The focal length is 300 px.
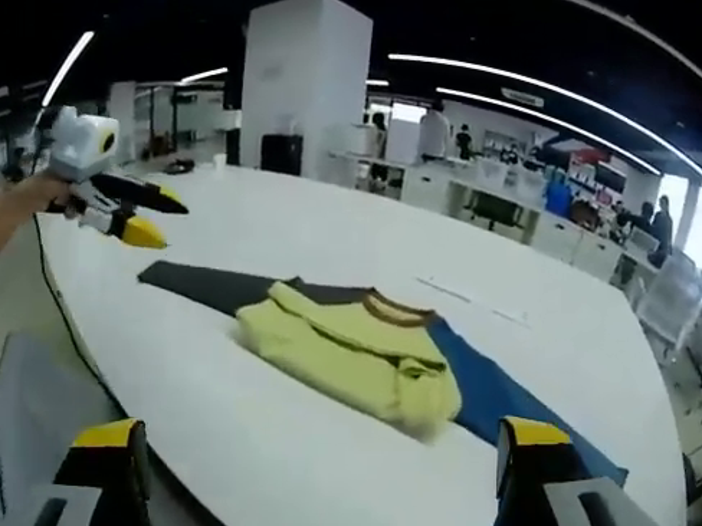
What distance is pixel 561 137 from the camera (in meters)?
4.936

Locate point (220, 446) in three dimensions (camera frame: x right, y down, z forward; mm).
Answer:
(-134, 191, 255)

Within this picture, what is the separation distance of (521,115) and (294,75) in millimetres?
5317

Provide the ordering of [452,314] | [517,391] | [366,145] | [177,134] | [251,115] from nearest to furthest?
[517,391] → [452,314] → [366,145] → [251,115] → [177,134]

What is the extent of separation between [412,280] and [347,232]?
0.921 feet

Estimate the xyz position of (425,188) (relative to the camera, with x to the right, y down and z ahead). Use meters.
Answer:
(0.628, -0.629, 2.472)

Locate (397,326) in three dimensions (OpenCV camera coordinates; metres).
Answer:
(0.078, 0.104, 0.489)

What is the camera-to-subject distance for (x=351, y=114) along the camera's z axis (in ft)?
10.561

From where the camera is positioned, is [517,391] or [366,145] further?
[366,145]

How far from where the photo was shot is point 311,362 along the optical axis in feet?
1.258

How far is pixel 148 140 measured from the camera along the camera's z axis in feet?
15.771

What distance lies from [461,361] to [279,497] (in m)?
0.325

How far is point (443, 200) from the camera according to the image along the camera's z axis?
7.990ft

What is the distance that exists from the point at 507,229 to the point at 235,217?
10.233 ft

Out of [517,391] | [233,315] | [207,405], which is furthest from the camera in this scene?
[233,315]

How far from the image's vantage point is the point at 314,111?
108.11 inches

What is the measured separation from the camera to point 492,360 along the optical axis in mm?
445

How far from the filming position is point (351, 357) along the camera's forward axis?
0.411m

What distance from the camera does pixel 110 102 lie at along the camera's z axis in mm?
3877

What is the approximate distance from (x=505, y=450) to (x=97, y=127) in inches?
15.88

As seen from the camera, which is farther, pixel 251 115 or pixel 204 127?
pixel 204 127

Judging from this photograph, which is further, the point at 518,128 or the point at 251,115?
the point at 518,128

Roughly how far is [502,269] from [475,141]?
6.395m
